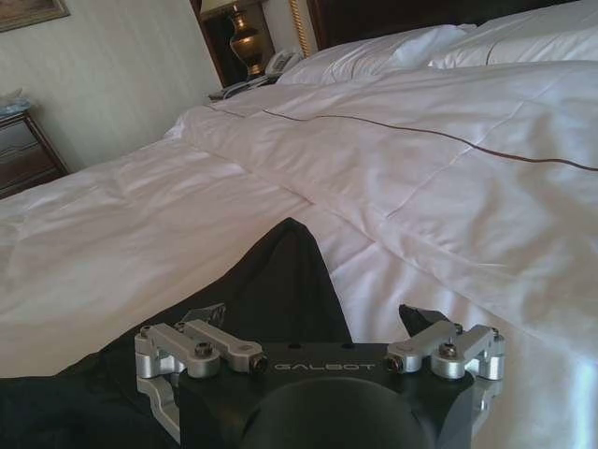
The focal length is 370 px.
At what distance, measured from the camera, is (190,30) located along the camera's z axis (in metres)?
3.300

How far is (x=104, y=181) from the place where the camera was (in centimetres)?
119.3

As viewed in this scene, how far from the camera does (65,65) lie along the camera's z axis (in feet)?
9.517

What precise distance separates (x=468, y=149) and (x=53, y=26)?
11.255 feet

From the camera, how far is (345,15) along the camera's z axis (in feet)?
5.750

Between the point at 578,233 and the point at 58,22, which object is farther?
the point at 58,22

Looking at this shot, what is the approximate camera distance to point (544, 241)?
13.35 inches

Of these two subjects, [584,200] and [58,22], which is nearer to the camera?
[584,200]

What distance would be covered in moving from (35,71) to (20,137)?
2.252 feet

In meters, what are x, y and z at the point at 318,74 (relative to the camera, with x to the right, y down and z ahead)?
(0.097, -0.644, 1.533)

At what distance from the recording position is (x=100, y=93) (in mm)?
3076

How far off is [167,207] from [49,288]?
25.9cm

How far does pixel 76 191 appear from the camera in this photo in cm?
119.1

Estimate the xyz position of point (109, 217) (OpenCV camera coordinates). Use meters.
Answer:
(-0.435, -0.024, 0.855)

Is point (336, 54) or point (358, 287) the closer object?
point (358, 287)

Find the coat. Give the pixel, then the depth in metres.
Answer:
(291,271), 0.395 metres

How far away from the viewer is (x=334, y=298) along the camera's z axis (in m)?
0.352

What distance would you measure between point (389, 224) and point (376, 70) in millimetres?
989
